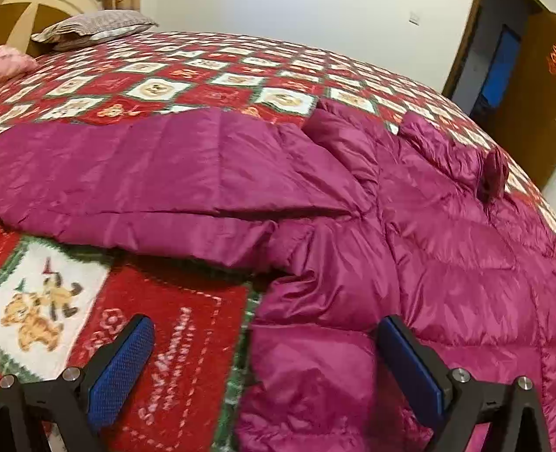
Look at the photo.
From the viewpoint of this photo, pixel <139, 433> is 7 cm away.
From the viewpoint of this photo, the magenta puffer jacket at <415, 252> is 14 cm away.
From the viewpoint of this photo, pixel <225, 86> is 36 cm away.
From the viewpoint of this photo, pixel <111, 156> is 17 cm away.
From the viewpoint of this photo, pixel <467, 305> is 13 cm away.
